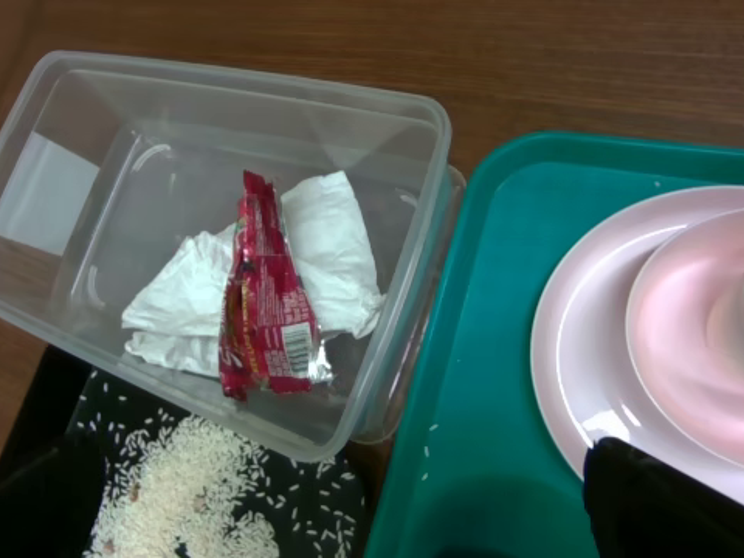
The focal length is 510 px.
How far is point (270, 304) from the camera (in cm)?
30.5
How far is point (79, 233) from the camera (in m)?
0.421
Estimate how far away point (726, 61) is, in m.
0.304
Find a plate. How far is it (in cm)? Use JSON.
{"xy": [595, 405], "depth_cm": 27.4}
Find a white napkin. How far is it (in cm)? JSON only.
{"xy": [175, 309], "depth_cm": 31.6}
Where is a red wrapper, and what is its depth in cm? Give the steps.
Position in the image: (268, 340)
Endpoints: (268, 183), (268, 388)
Size in pixels = 388 - 183 = 205 px
Real size ~ 12.3 cm
Depth = focal length * real size / size in pixels = 510 * 12.3 / 205 = 30.6 cm
